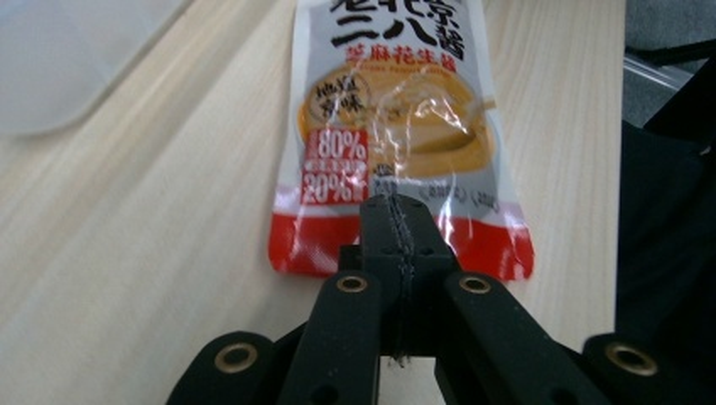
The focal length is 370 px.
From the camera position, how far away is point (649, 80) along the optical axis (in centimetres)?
106.1

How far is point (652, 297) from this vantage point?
0.716 feet

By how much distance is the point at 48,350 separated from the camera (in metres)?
0.106

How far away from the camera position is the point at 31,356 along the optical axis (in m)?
0.104

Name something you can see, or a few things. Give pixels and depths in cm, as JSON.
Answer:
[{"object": "spouted sauce pouch", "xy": [397, 118], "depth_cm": 13.6}]

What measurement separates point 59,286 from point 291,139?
0.285ft

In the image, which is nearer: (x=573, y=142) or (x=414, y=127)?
(x=414, y=127)

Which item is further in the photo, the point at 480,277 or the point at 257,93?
the point at 257,93

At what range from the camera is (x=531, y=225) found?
146 millimetres

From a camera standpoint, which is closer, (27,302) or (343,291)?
(343,291)

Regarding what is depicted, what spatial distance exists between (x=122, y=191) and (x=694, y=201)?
32.9 cm

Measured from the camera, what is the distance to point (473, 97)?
0.491 ft

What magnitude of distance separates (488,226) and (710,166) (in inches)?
9.64

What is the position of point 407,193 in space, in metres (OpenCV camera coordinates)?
(0.017, -0.003, 0.129)

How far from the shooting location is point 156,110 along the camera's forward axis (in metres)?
0.138

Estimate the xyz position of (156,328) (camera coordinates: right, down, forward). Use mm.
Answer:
(-62, 39, 112)

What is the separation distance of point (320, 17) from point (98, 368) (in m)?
0.150

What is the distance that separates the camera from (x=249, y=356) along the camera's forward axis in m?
0.056
